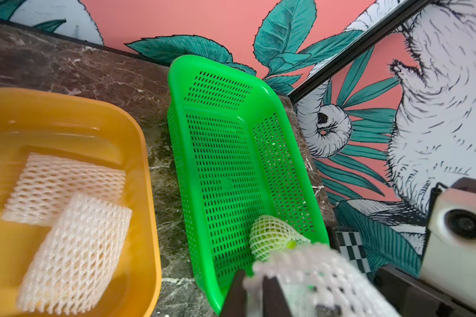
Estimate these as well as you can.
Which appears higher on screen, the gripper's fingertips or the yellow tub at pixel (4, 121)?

The yellow tub at pixel (4, 121).

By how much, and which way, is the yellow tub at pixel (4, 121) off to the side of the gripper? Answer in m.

0.27 m left.

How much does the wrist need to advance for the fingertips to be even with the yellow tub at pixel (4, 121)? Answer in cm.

17 cm.

